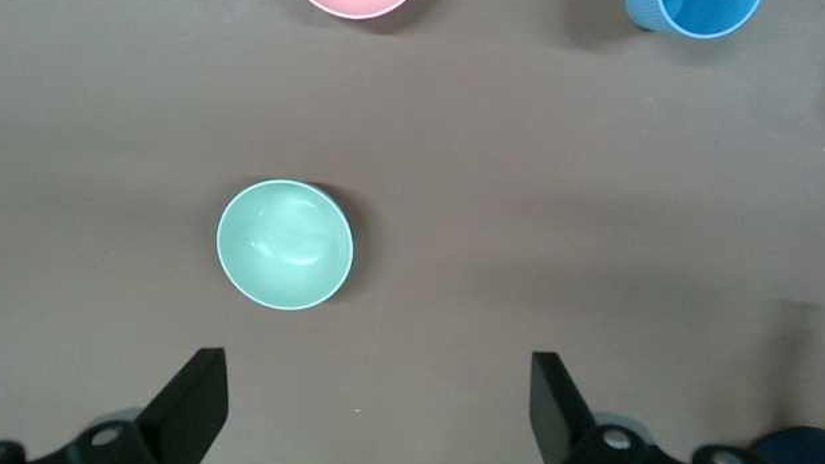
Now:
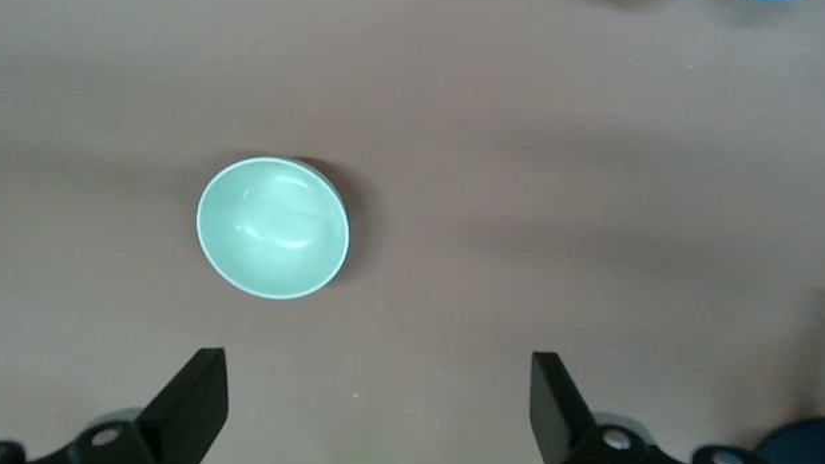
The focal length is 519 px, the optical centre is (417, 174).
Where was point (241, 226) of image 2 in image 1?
[255, 243]
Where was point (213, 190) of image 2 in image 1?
[232, 210]
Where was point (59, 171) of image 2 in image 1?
[94, 196]
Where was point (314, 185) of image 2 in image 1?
[323, 206]
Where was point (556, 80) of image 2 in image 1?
[535, 112]
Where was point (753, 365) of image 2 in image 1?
[729, 376]
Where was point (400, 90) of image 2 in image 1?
[398, 121]
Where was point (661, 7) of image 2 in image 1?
[621, 48]
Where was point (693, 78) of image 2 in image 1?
[653, 109]
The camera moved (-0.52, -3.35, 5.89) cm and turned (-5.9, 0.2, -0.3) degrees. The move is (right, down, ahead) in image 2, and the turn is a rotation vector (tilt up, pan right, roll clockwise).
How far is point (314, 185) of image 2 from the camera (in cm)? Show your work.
Match in image 1: (323, 206)
Lens distortion: small
Without the rotation = (323, 206) rotated by (5.9, -0.2, 0.3) degrees = (321, 152)
Shift in y = 152 - 185 = -33 px
Pixels from centre = 152 - 174 = -22 px
Depth = (focal length · move down - pixels from centre · move ahead) / shift = (519 · (-3.35) - (-22) · 5.89) / (-33) = (-1738.65 - (-129.58)) / (-33) = -1609.07 / (-33) = 48.8 cm
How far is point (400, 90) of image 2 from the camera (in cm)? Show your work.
Match in image 1: (398, 121)
Lens distortion: small
Without the rotation = (398, 121) rotated by (5.9, -0.2, 0.3) degrees = (396, 66)
Shift in y = 66 - 90 = -24 px
Pixels from centre = 66 - 174 = -108 px
Depth = (focal length · move down - pixels from centre · move ahead) / shift = (519 · (-3.35) - (-108) · 5.89) / (-24) = (-1738.65 - (-636.12)) / (-24) = -1102.53 / (-24) = 45.9 cm
